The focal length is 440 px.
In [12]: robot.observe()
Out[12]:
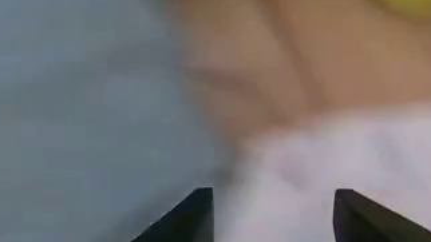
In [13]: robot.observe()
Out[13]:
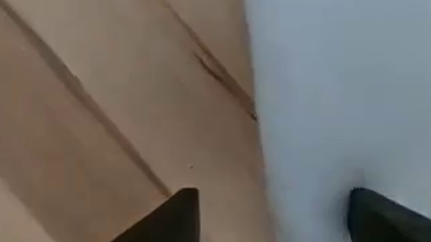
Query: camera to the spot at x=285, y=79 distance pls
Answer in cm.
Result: about 11.0 cm
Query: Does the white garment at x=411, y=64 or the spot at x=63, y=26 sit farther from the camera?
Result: the spot at x=63, y=26
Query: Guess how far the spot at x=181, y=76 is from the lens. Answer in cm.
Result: about 13.0 cm
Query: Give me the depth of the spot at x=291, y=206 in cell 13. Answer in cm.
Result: about 11.6 cm
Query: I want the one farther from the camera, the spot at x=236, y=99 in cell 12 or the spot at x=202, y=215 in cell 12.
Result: the spot at x=236, y=99 in cell 12
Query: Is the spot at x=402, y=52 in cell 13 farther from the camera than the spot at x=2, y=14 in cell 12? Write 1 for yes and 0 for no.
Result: 0
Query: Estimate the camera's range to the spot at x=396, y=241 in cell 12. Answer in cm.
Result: about 7.3 cm
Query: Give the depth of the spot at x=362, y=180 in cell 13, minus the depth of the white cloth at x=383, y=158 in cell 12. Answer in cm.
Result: -7.7 cm
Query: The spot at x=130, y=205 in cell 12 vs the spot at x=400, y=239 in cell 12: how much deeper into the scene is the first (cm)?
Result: about 7.4 cm
